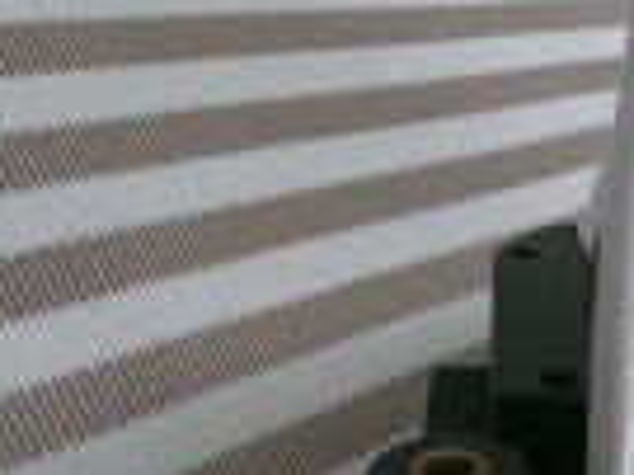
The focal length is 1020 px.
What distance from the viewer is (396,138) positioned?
25.2 centimetres

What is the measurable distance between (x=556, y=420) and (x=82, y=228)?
0.13m

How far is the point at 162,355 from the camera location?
0.19 m

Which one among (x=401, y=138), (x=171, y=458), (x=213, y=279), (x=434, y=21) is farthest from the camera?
(x=434, y=21)

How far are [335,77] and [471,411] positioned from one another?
0.17 metres

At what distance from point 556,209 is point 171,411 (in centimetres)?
13.0

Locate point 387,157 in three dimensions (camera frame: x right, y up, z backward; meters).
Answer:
(0.017, 0.019, -0.247)

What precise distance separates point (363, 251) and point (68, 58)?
2.77 inches

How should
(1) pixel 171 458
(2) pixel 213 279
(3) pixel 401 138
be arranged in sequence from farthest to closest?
(3) pixel 401 138 → (2) pixel 213 279 → (1) pixel 171 458

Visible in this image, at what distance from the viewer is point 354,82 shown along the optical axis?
254mm

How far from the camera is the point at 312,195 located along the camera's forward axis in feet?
0.75

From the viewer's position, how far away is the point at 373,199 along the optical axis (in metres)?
0.24

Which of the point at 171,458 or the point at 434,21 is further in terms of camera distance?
the point at 434,21

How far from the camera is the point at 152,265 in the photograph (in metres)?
0.20

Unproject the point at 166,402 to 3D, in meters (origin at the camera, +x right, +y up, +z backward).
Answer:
(-0.025, -0.029, -0.186)

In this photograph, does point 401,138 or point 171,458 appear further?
point 401,138

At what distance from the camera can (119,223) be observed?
0.654ft

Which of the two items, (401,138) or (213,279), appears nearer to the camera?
(213,279)

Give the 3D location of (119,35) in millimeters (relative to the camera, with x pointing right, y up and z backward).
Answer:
(-39, 41, -222)

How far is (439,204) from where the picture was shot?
0.25 metres

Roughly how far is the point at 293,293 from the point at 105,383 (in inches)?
1.77

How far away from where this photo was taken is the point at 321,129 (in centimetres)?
24.0

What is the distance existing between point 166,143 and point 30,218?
3.4 centimetres
